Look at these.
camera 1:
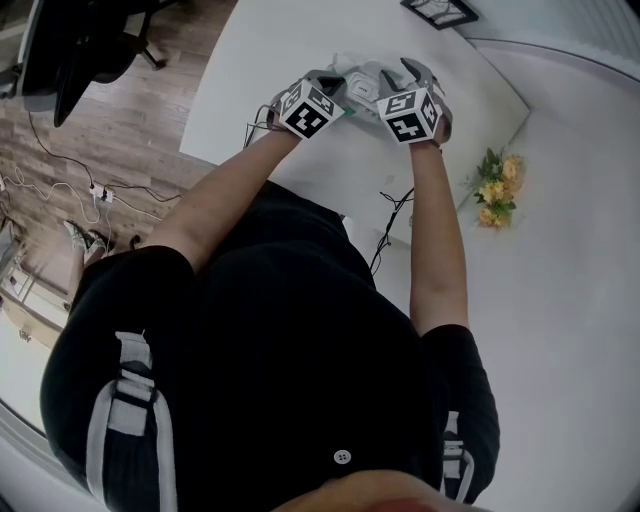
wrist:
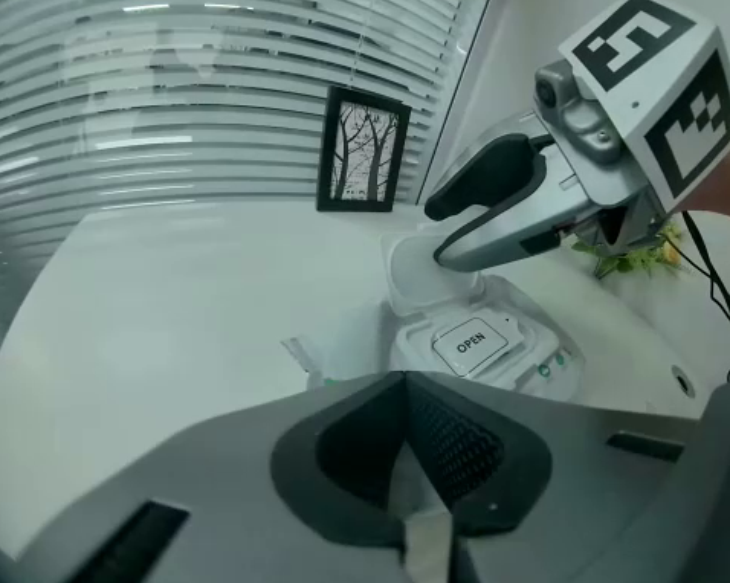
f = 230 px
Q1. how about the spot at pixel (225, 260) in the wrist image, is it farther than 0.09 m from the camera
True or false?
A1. true

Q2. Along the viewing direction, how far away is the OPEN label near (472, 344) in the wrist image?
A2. 0.135 m

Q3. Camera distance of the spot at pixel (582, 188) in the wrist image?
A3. 0.073 m

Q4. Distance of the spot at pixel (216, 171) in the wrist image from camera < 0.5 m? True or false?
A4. true

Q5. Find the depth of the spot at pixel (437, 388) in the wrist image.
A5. 0.091 m

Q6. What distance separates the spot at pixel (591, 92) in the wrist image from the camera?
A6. 0.050 m

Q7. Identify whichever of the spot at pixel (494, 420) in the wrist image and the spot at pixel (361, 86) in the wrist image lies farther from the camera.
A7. the spot at pixel (361, 86) in the wrist image

